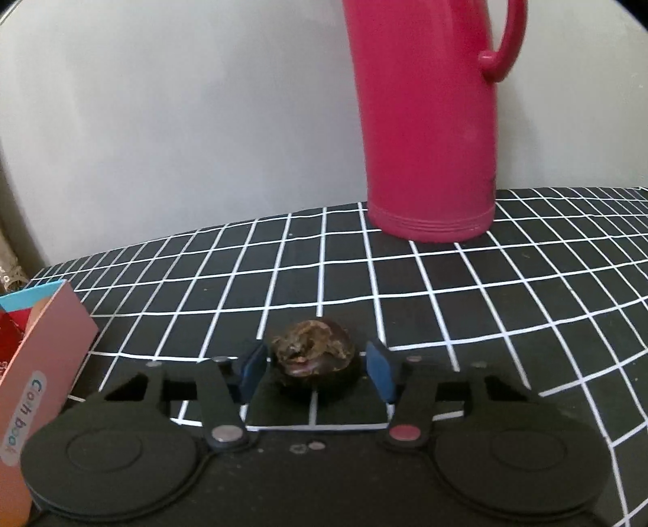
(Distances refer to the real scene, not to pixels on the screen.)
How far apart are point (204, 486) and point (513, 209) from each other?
13.73 inches

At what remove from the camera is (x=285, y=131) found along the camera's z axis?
313 mm

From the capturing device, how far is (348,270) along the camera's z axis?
0.237 meters

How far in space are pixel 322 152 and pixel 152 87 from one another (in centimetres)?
23.3

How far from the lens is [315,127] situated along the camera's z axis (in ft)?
1.014

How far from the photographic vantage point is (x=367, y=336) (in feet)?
0.588

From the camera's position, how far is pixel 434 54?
16.1cm

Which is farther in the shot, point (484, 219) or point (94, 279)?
point (94, 279)

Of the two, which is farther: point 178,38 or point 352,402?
point 178,38

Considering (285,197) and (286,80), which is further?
(285,197)

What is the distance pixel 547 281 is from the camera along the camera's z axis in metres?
0.183

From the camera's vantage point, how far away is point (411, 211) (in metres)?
0.244

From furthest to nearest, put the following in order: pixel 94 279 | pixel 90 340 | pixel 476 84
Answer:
pixel 94 279, pixel 90 340, pixel 476 84

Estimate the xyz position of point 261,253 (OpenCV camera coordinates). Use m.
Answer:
(-0.053, -0.020, 0.280)

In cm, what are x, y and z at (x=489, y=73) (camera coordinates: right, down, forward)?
(12.7, -14.9, 15.8)

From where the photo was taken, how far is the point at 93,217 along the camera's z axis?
0.377 m

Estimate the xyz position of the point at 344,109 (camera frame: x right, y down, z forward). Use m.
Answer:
(0.029, -0.183, 0.296)

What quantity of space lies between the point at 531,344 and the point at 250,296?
20.3 centimetres

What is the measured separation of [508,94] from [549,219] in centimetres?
16.2

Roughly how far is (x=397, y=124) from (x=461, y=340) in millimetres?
164

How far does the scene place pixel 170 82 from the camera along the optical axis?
0.274m

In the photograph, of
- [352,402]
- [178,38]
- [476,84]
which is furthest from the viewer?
[178,38]

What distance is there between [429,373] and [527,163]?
0.379 m
